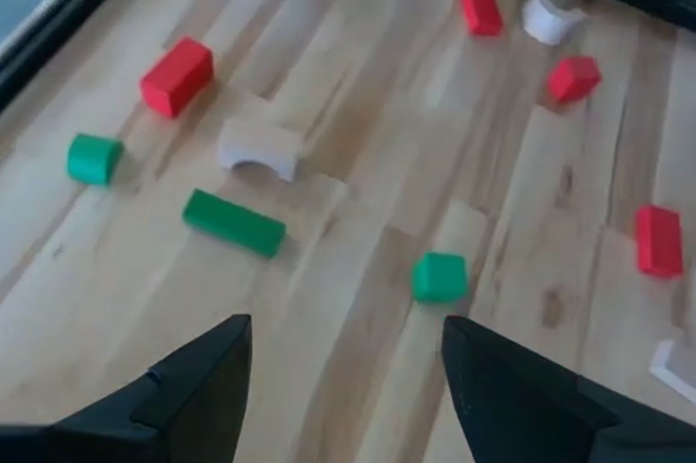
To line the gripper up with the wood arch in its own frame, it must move 1.4 cm up.
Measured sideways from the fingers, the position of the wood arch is 5.1 cm to the left.
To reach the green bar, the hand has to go left.
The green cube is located 24.3 cm from the end effector's fingertips.
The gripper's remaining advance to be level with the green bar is 24.0 cm.
